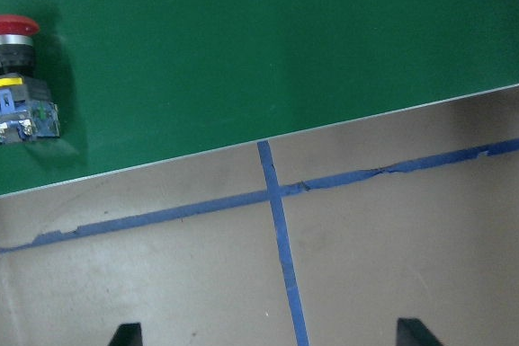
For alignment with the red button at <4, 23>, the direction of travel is left.
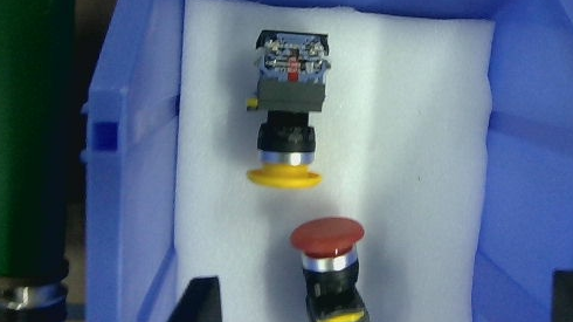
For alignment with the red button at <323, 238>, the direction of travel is left.
